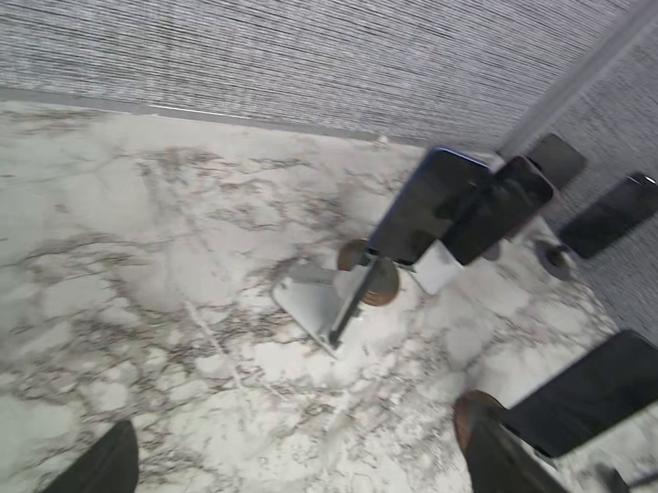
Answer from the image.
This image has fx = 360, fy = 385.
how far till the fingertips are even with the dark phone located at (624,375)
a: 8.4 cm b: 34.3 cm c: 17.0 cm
c: 17.0 cm
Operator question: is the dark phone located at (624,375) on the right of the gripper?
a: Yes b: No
a: Yes
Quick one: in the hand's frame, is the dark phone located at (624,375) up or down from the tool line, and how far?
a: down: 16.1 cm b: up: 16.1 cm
a: down: 16.1 cm
